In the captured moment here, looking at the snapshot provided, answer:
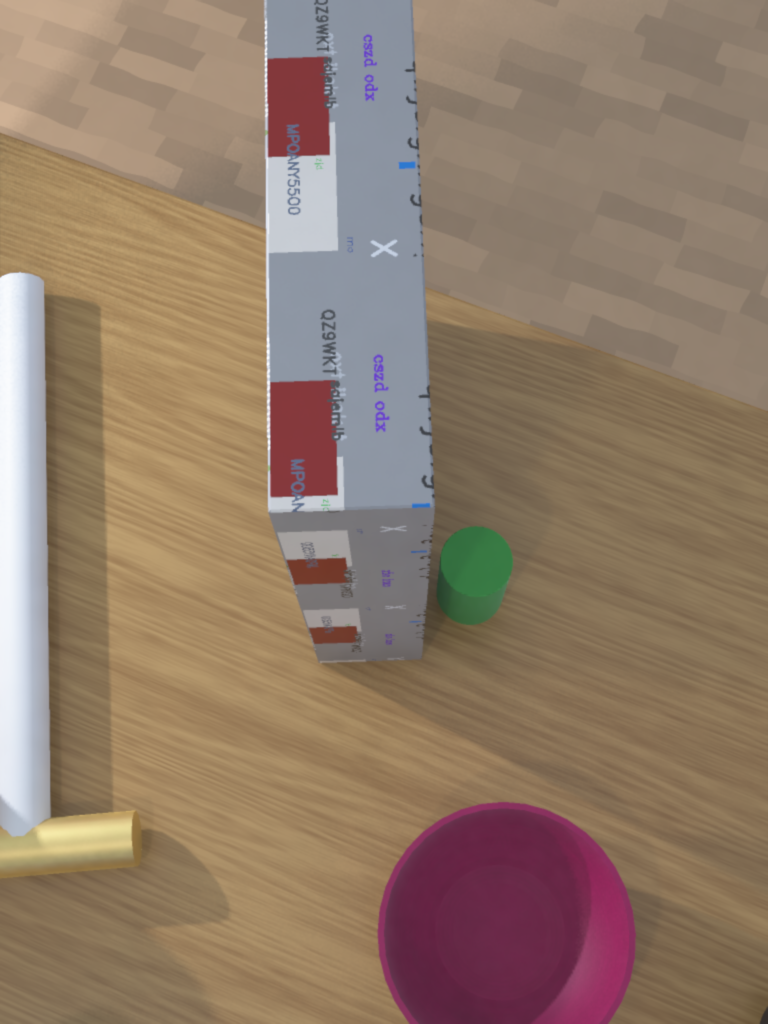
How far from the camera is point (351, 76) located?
0.472 m

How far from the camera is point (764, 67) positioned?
154.8cm

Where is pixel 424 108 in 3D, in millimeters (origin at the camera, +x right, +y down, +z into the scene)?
(47, -466, 1538)

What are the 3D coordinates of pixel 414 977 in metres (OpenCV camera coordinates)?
(0.014, 0.220, 0.630)

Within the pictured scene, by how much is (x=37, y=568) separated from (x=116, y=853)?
0.151m

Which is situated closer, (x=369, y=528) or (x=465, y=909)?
(x=369, y=528)

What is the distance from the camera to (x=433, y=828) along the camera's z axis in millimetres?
624

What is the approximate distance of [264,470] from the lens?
2.374ft

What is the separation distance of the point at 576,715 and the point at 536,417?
16.4 centimetres

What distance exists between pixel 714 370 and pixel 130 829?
0.979 metres

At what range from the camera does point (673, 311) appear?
1.462 m

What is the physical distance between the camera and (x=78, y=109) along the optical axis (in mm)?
1543

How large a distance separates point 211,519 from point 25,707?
0.137 m

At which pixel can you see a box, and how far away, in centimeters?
(348, 325), 44.5 centimeters

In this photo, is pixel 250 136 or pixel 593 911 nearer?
pixel 593 911

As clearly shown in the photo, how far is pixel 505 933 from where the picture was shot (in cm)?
65.0

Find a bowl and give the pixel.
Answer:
[506,922]

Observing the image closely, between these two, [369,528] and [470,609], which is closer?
[369,528]

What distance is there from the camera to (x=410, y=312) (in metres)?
0.446
